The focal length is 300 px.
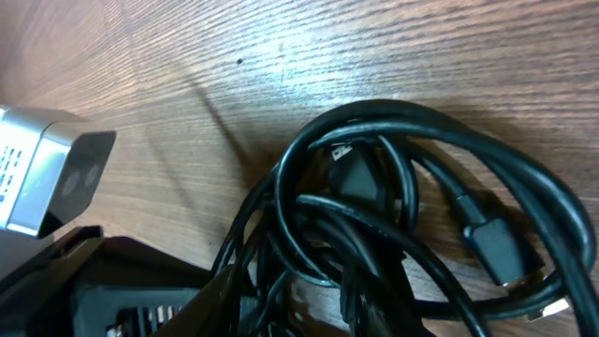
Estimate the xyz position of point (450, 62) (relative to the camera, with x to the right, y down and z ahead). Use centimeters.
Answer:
(4.9, -3.4, 9.6)

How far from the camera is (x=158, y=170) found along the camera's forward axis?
23.4 cm

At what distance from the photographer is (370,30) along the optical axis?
0.11 metres

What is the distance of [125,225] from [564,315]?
1.063ft

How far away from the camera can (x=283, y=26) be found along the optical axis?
13.5cm

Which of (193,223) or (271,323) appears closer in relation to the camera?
(271,323)

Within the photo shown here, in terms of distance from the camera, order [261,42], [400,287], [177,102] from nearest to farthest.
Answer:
[400,287] < [261,42] < [177,102]

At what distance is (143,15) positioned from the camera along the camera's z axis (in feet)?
0.69

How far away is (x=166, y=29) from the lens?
0.19 meters

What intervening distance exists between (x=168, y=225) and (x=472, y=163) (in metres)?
0.22

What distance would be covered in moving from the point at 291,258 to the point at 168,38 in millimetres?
161

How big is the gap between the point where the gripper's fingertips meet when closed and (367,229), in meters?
0.03

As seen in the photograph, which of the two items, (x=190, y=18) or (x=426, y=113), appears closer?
(x=426, y=113)

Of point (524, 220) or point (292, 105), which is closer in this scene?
point (524, 220)

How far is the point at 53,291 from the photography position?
0.11 meters

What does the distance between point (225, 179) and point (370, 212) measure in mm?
104

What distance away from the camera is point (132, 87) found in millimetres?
238

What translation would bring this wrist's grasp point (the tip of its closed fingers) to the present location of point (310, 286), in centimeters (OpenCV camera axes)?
(0.7, 2.5, 5.8)

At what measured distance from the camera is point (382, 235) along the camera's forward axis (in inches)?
4.13

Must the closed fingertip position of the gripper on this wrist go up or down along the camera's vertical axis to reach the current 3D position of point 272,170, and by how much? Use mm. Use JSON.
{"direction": "up", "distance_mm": 33}

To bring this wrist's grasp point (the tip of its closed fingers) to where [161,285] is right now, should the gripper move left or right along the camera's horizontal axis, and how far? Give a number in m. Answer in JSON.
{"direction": "left", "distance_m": 0.057}

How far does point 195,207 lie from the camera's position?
0.21m

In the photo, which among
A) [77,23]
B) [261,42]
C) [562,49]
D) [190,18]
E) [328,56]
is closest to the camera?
[562,49]

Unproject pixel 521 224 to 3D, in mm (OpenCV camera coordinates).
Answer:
(68, 17, 91)

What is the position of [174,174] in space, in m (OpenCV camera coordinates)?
(-0.088, 0.005, 0.219)

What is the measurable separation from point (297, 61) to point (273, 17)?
25mm

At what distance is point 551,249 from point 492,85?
48 mm
